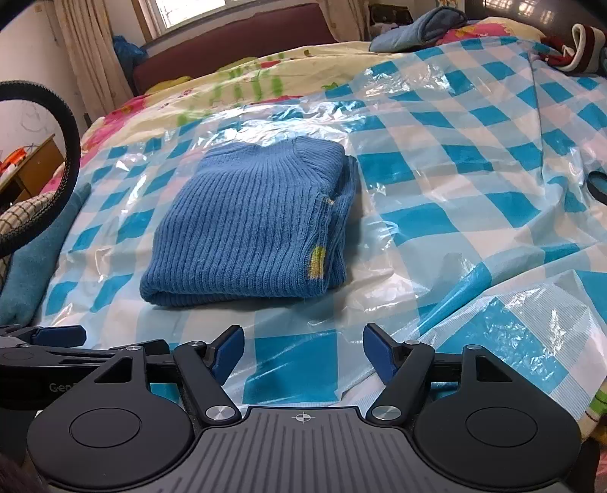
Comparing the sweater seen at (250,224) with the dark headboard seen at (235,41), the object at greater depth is the dark headboard.
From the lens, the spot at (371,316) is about 7 in away.
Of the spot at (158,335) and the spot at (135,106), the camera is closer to the spot at (158,335).
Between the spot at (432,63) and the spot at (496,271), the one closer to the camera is the spot at (496,271).
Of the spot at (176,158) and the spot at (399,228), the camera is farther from the spot at (176,158).
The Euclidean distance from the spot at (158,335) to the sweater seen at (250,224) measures 4 in.
